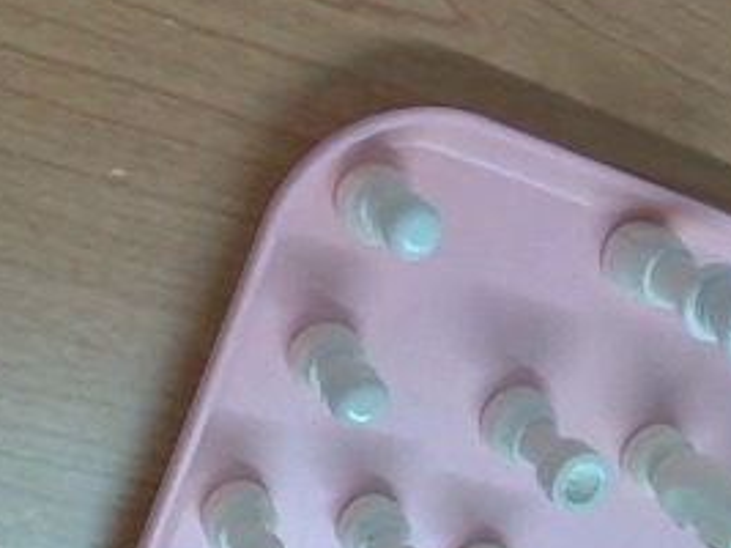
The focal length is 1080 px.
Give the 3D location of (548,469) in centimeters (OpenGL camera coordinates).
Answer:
(3.7, -3.9, -22.5)

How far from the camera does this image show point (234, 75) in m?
0.21

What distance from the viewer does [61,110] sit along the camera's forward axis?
0.20m

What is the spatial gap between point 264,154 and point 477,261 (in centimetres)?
5.3

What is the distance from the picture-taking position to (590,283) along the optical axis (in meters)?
0.25

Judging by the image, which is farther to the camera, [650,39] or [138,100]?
[650,39]

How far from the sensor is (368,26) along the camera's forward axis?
216 millimetres

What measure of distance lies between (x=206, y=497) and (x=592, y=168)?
107mm

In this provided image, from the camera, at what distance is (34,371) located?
0.21m

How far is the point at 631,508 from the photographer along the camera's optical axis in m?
0.27

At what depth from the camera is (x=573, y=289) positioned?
24.6 cm

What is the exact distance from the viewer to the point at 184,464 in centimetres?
21.6

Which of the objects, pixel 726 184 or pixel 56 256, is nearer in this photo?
pixel 56 256

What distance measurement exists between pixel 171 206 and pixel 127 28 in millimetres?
37

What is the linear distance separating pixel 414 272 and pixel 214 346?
4.6cm

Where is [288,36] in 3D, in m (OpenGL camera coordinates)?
(-0.015, 0.047, -0.211)

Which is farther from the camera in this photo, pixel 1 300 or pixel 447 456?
pixel 447 456

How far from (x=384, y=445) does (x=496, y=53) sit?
89 mm

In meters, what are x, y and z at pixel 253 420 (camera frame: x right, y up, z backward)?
(-0.024, -0.031, -0.231)

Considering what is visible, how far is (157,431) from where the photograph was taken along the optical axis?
227 millimetres

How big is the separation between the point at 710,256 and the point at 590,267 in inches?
1.19
